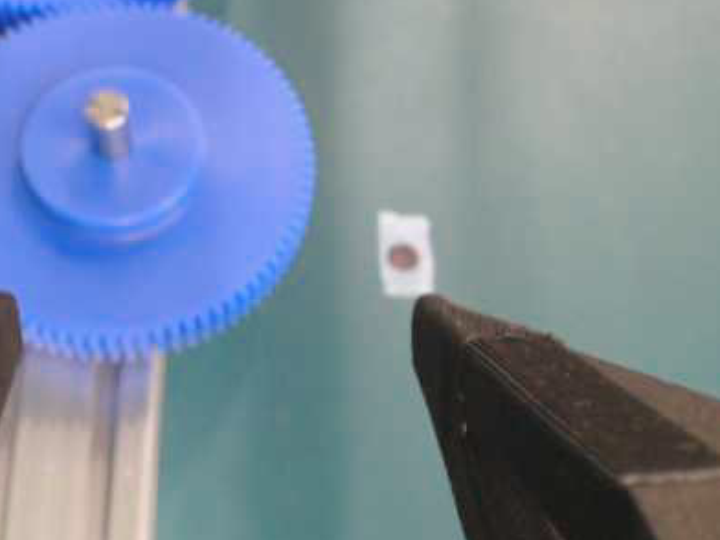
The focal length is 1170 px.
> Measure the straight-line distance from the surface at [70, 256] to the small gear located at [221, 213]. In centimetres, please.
4.7 cm
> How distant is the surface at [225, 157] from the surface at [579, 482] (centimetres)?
26.0 cm
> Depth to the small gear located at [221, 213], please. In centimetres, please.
35.1 cm
